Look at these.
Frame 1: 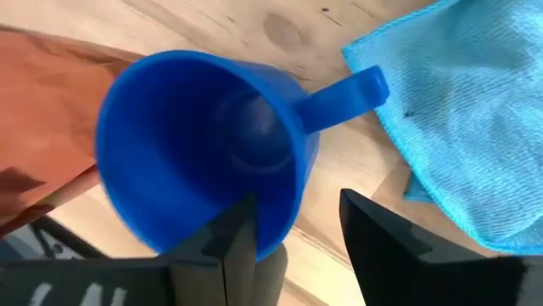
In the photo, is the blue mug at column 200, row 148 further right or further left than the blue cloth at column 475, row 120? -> Left
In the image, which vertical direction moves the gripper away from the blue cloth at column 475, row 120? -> Down
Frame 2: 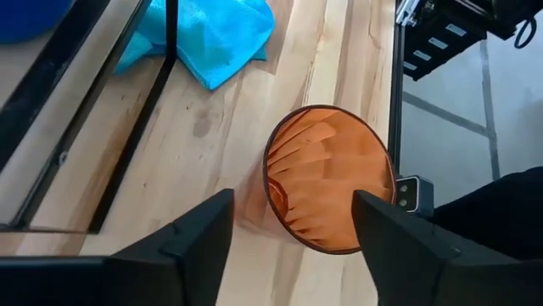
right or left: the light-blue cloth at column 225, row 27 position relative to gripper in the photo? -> Left
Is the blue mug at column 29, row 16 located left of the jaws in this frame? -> Yes
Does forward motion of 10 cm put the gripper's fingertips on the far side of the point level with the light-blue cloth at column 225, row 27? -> No
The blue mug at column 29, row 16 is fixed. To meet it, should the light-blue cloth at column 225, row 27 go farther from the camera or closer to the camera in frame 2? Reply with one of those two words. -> Closer
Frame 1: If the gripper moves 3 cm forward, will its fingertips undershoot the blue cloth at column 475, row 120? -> Yes
